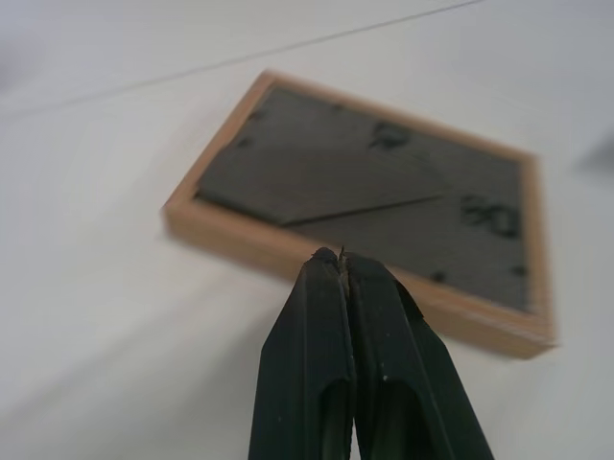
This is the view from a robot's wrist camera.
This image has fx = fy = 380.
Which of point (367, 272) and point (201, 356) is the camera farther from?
Point (201, 356).
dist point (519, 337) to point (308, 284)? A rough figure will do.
11 centimetres.
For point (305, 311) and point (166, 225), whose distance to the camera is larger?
Point (166, 225).
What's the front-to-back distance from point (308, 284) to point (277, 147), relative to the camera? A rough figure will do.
10 centimetres.
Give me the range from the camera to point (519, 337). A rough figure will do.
15 centimetres.
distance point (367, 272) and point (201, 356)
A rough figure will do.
9 centimetres.
